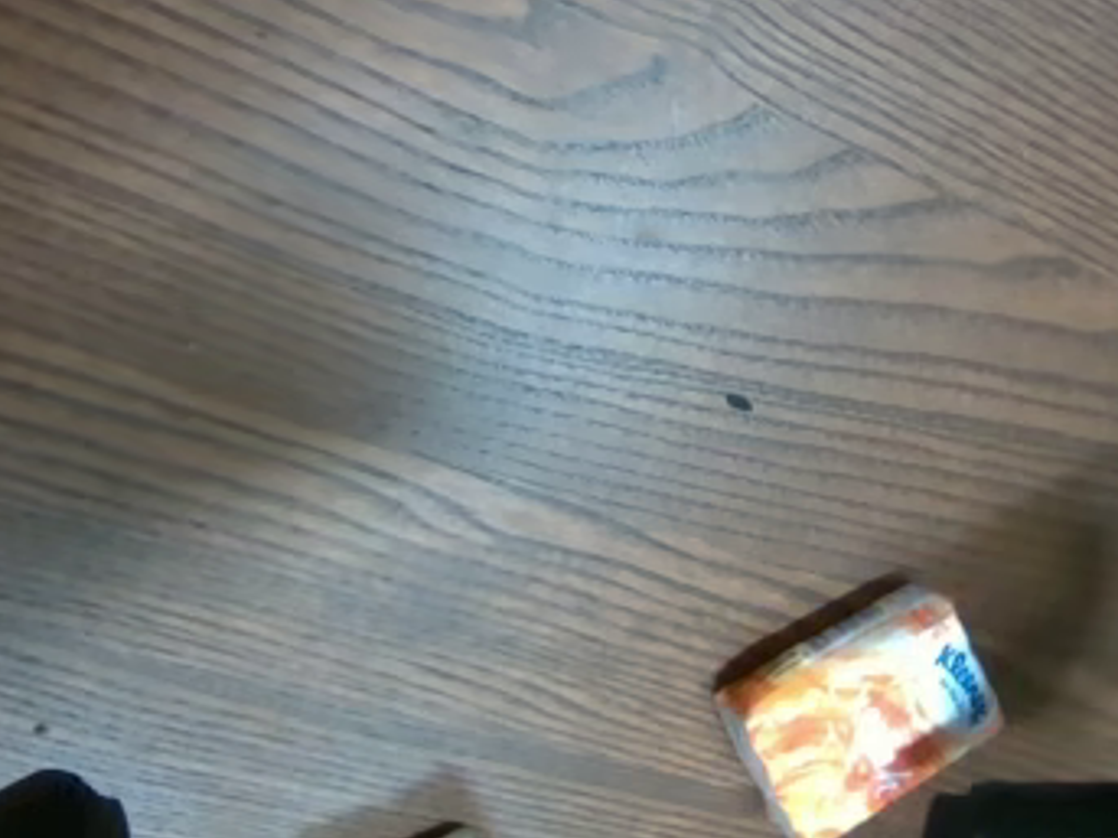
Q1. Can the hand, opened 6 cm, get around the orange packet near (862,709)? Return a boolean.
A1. false

